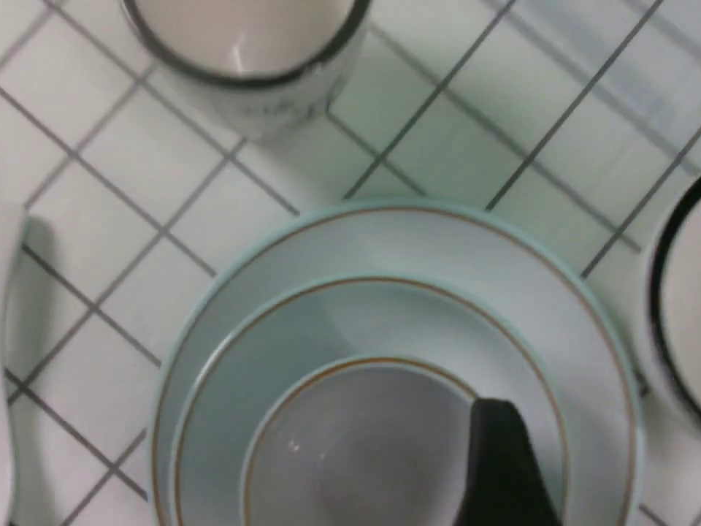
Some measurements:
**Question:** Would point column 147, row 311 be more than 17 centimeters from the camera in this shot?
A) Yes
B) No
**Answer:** A

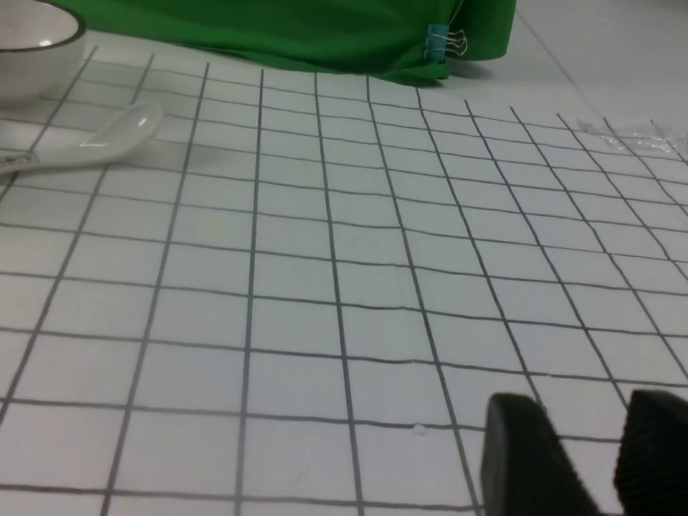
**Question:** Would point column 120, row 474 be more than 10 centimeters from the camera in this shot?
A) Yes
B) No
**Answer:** A

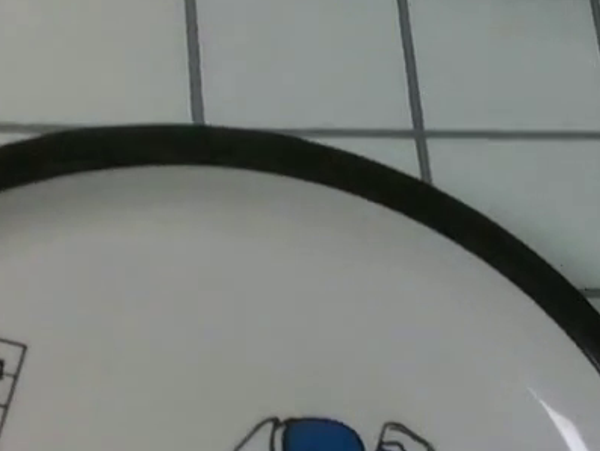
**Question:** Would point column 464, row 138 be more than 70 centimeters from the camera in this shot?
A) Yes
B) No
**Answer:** B

